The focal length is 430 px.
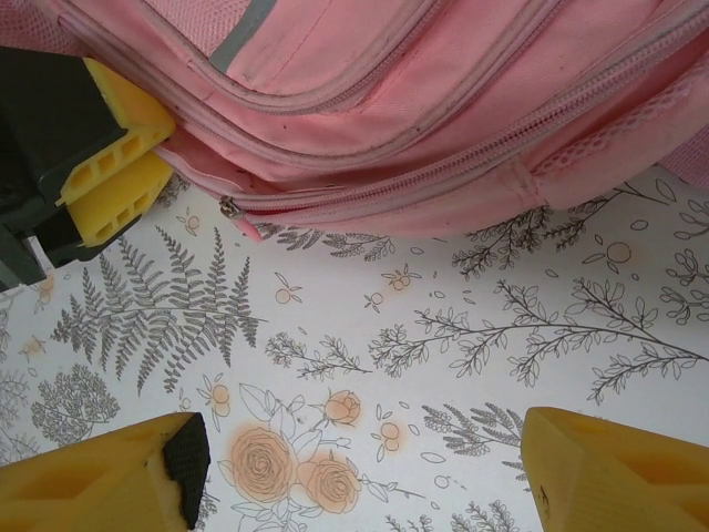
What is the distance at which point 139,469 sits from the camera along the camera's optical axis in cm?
6.8

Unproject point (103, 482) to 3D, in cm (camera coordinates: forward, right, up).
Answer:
(6.4, -3.8, -3.3)

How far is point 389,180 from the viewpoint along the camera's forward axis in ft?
0.55

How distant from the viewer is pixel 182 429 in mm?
83

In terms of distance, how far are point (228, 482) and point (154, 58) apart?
8.55 inches

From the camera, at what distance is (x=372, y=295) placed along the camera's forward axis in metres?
0.21

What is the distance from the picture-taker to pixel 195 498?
9.0 centimetres

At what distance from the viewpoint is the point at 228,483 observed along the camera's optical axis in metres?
0.23

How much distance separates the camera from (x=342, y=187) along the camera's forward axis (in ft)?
0.58

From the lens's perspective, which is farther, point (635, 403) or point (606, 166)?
point (635, 403)

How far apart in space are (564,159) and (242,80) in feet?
0.41

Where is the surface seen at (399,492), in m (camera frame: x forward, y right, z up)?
(0.205, 0.020, -0.108)

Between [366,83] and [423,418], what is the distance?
149 millimetres

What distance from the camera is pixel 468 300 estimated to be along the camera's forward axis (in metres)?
0.20

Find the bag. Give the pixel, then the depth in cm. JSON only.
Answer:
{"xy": [443, 101], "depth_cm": 15.6}

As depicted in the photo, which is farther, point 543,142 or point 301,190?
point 301,190

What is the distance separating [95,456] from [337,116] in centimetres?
14.4

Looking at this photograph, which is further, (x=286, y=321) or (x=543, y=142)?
(x=286, y=321)
